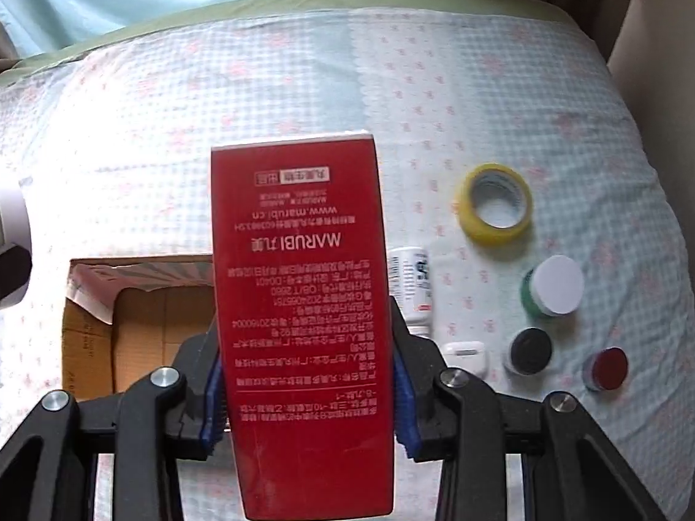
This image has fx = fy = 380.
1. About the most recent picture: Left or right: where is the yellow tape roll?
right
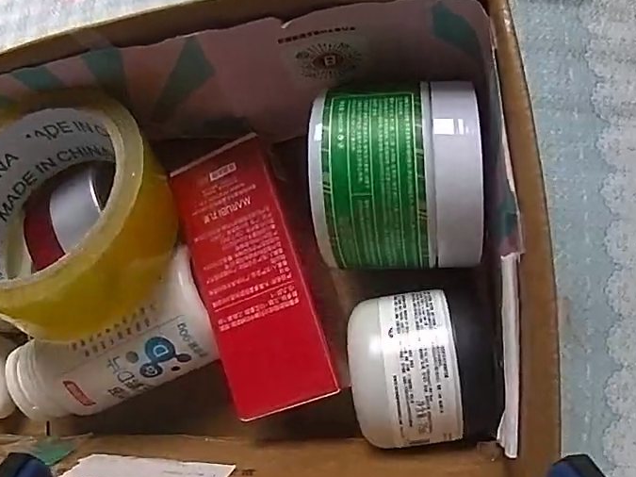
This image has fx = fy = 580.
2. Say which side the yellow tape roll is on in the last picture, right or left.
left
